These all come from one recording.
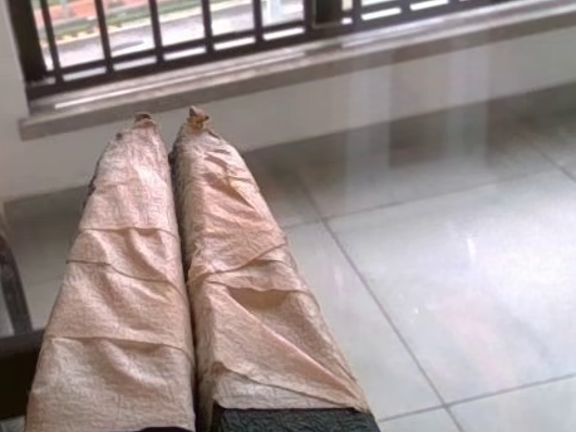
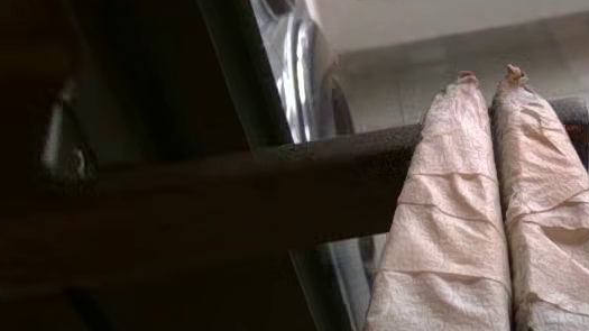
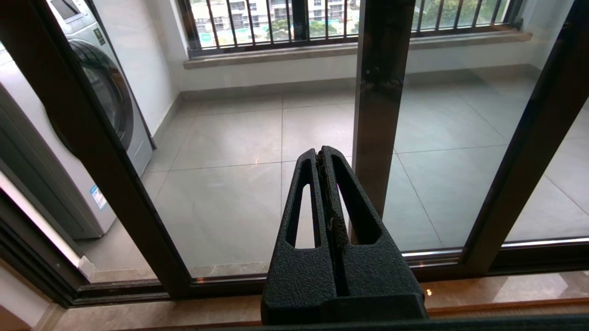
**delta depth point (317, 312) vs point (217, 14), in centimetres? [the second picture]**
7cm

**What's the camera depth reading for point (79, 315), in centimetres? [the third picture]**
97cm

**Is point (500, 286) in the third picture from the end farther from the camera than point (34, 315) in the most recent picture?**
Yep

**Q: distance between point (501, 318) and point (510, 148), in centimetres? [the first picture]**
55cm

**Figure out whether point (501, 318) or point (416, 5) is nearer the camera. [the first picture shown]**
Point (501, 318)

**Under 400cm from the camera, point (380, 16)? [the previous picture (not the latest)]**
Yep

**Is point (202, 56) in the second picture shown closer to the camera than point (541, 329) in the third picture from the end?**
Yep

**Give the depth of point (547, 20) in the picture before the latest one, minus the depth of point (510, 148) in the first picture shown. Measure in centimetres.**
-33cm

